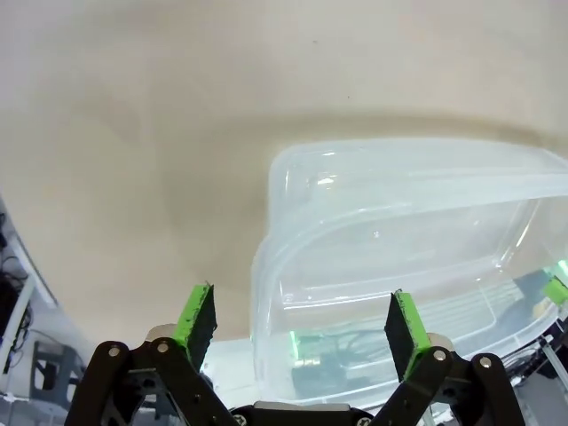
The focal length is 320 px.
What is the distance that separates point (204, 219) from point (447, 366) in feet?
0.585

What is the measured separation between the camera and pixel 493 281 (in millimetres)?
341

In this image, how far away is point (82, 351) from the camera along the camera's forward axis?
5.476ft

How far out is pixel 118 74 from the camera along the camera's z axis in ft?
0.502

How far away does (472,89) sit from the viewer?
19.3cm

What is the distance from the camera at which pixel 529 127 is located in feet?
0.722

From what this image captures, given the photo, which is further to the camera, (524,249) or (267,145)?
(524,249)

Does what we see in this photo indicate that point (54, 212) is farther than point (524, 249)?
No

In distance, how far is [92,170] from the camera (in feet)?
0.597

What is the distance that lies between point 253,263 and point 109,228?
0.370ft

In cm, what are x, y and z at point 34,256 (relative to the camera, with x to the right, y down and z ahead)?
(-20.7, 3.2, 20.9)

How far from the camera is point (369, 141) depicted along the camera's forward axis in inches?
8.12

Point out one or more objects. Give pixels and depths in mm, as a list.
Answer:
- table (178, 133): 181 mm

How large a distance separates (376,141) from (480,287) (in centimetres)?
26.0

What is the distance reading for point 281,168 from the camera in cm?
20.7

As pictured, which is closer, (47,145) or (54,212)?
(47,145)

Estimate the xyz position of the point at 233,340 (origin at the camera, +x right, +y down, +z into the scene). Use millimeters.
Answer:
(-51, 126, 311)

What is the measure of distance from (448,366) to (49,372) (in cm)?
243.9
